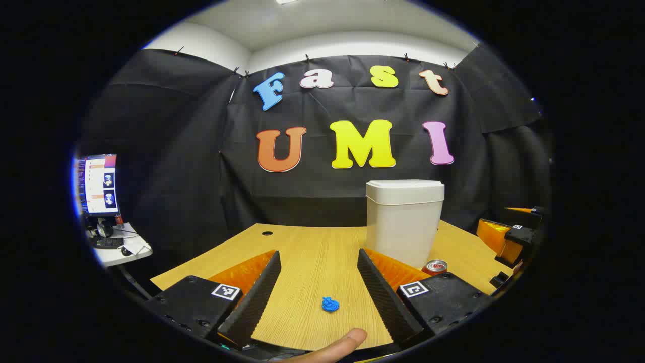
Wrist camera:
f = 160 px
From the lens, the wooden desk @ (312, 252) is about 0.51m away.
The spot at (293, 282) is at a depth of 0.34m.
Seen from the camera, the spot at (334, 116) lies further off than the white garbage bin @ (404, 222) by about 0.55m.
